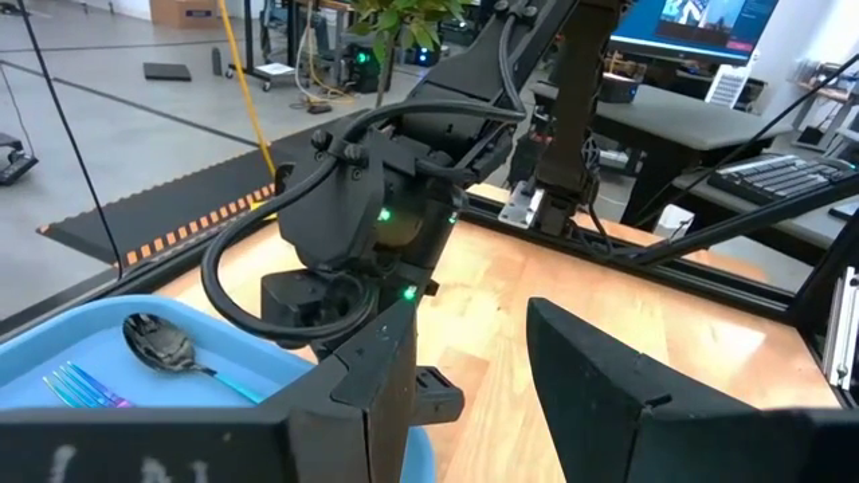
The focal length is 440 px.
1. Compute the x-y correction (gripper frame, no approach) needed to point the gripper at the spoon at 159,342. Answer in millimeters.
You'd move 252 millimeters to the left and 154 millimeters down.
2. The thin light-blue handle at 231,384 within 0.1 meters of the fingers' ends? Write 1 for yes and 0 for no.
0
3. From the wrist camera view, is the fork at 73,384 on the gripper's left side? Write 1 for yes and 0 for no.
1
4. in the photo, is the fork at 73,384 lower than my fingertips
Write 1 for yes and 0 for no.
1.
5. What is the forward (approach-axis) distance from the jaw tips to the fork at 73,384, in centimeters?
Around 18.7 centimeters to go.
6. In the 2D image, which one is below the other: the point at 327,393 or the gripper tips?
The point at 327,393 appears below the gripper tips in the 2D image.
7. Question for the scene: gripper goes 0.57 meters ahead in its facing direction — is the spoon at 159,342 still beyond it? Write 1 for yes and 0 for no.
0
